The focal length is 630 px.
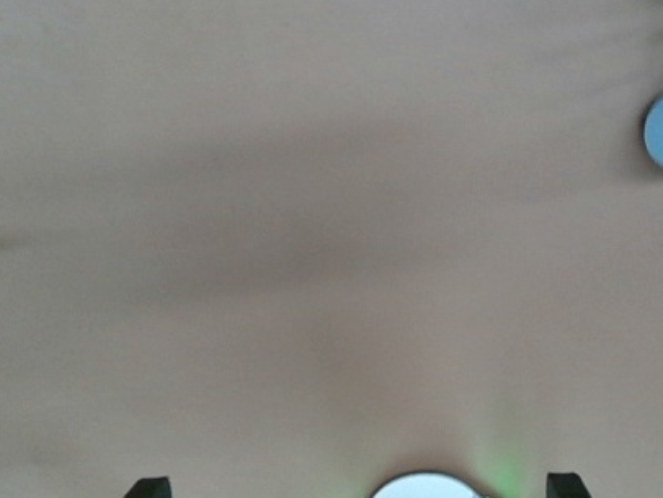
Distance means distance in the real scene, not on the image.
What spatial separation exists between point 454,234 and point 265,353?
24.3 cm

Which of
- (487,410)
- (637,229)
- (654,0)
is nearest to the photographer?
(654,0)

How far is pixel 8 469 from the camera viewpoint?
2.593 ft

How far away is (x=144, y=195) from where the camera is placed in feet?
2.118

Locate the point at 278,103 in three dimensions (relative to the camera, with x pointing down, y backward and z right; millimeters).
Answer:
(-136, -601, -48)

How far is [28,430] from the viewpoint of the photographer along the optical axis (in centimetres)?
76.6

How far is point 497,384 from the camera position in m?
0.683

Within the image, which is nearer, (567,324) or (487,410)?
(567,324)

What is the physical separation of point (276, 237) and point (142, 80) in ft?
0.628

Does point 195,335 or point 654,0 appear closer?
point 654,0

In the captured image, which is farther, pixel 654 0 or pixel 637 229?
pixel 637 229

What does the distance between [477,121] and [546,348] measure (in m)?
0.258

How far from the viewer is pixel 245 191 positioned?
0.634 m

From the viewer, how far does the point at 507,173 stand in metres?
0.598

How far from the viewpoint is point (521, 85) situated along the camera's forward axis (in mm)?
568

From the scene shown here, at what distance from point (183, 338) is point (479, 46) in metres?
0.427

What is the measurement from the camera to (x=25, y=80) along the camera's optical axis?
24.29 inches

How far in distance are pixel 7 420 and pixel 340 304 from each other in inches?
16.37

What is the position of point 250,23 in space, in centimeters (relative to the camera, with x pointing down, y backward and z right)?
(-20.2, -57.9, -7.1)

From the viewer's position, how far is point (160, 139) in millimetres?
624

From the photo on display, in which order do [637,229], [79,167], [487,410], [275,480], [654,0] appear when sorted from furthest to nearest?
[275,480]
[487,410]
[79,167]
[637,229]
[654,0]

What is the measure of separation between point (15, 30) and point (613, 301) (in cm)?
63.0

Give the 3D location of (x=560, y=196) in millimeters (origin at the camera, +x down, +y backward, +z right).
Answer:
(-51, -600, 225)
